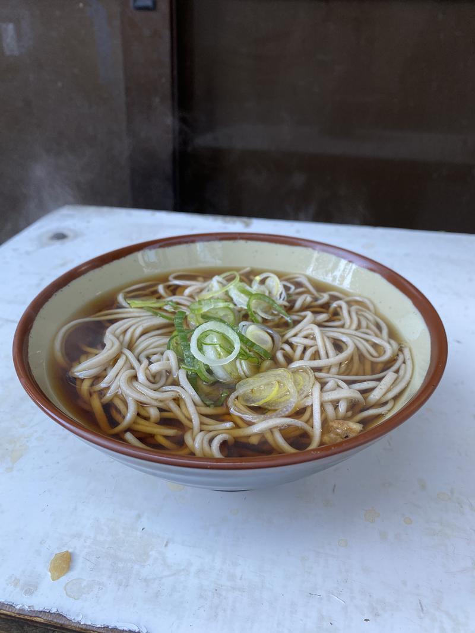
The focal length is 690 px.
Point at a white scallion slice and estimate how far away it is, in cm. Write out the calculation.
Position in the image: (215, 343)
Endpoints: (190, 341), (240, 346)
Apparent size = √((240 - 190)² + (346 - 341)²) = 50 px
True size ≈ 2.4 cm
Distance from the camera = focal length × true size / apparent size = 690 × 2.4 / 50 = 33.1 cm
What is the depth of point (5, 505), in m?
0.291
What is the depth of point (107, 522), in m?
0.286
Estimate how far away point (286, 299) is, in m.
0.399
